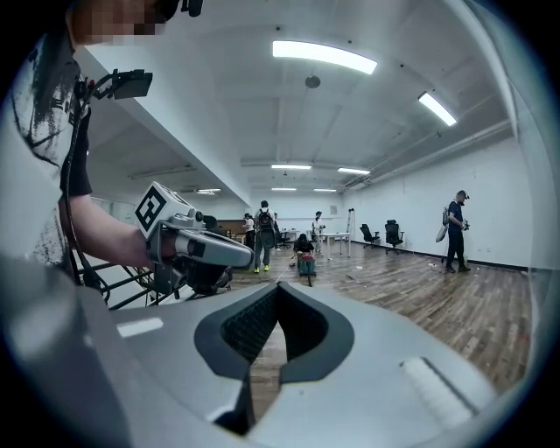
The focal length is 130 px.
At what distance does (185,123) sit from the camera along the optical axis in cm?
138.0

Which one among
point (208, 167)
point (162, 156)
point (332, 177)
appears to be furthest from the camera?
point (332, 177)

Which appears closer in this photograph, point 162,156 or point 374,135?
point 374,135

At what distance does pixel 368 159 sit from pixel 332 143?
191.7cm

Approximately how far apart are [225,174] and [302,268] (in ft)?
9.606

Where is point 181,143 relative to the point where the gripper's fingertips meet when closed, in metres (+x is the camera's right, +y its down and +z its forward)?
(-1.305, -1.077, 1.290)

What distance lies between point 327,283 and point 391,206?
418.8cm

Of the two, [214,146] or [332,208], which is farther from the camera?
[332,208]

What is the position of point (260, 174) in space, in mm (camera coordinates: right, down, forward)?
(-873, -2062, 5771)

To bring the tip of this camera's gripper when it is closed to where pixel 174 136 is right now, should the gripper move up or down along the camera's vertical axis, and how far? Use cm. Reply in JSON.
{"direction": "up", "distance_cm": 108.9}

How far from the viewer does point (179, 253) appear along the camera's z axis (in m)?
0.143

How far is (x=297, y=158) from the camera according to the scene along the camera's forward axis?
15.647 feet

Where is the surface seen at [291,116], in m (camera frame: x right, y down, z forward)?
(0.297, -2.555, 2.792)

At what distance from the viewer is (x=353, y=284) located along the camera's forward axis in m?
2.017

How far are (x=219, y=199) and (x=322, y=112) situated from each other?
570.7cm

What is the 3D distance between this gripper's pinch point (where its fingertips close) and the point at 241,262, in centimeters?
6.5

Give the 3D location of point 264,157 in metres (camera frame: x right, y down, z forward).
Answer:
(-0.566, -2.349, 4.718)

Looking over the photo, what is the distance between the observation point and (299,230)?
20.780 ft

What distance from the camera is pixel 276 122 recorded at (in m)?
2.967

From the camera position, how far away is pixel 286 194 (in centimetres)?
645.3

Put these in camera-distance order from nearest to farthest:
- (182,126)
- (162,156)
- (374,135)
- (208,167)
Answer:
(182,126), (208,167), (374,135), (162,156)

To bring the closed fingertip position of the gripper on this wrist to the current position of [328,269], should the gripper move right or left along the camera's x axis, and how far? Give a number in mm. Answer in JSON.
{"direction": "right", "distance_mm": 1145}

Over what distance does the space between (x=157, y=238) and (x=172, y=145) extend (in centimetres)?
208.4

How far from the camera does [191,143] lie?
161.0 cm

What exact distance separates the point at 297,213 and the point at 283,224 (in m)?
0.843

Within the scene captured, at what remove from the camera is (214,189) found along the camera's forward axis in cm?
606.9
